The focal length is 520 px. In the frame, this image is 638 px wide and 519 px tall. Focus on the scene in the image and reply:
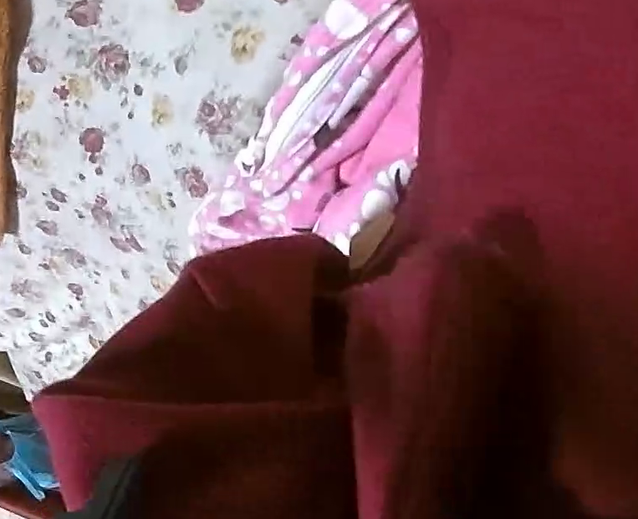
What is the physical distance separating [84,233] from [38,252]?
0.330 ft

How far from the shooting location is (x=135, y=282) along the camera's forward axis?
1.612 feet

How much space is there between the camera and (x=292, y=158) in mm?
282

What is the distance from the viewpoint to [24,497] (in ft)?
3.146

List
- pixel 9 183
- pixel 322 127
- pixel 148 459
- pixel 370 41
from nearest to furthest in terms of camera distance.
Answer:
pixel 148 459, pixel 370 41, pixel 322 127, pixel 9 183

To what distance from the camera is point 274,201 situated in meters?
0.319

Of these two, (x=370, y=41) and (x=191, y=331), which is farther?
(x=370, y=41)

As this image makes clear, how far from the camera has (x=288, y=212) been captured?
1.047 ft

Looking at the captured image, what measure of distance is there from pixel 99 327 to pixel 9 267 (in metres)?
0.145

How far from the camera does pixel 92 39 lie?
0.339m

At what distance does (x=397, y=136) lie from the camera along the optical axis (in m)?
0.248

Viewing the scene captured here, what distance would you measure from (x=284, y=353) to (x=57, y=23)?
34.9 cm

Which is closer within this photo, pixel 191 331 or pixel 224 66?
pixel 191 331

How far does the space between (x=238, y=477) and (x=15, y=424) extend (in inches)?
47.68

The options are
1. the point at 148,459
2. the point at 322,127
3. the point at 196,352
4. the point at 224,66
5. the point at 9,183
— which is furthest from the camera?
the point at 9,183

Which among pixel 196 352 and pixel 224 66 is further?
pixel 224 66

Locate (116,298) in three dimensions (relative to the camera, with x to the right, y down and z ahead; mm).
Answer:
(-226, 40, 544)

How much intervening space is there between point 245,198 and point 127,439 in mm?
227

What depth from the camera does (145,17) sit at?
12.37 inches

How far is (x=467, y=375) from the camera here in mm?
88

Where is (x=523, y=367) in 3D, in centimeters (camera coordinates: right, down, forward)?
(4.3, 2.1, 9.9)

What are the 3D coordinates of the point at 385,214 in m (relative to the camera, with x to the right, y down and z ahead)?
(0.033, -0.023, 0.256)

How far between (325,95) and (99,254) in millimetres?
348
